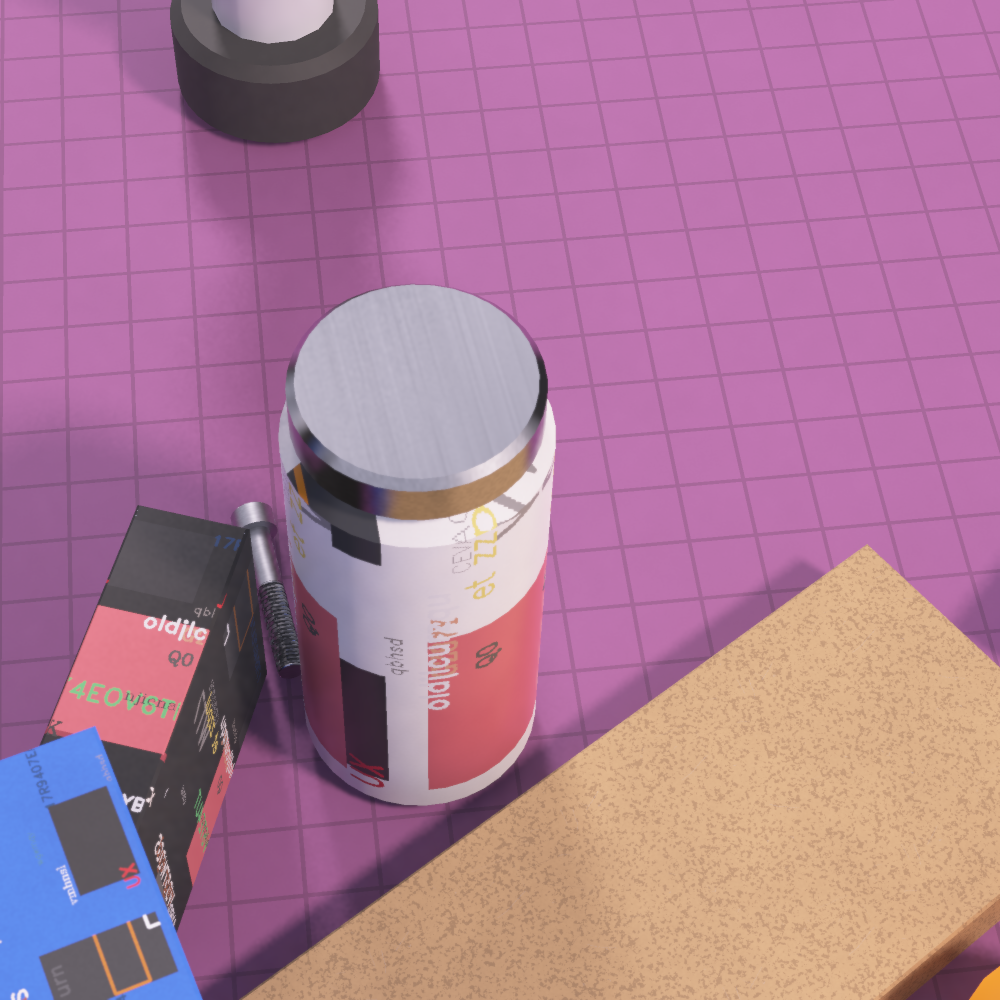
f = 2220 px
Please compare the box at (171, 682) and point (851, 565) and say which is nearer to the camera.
The box at (171, 682).
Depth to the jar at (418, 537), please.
About 0.491 m.
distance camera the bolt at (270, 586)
About 0.629 m.
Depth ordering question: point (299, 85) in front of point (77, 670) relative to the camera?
No.
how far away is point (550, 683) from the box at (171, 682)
About 0.129 m.
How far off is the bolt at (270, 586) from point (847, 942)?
About 0.190 m.
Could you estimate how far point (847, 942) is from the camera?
About 0.554 m.
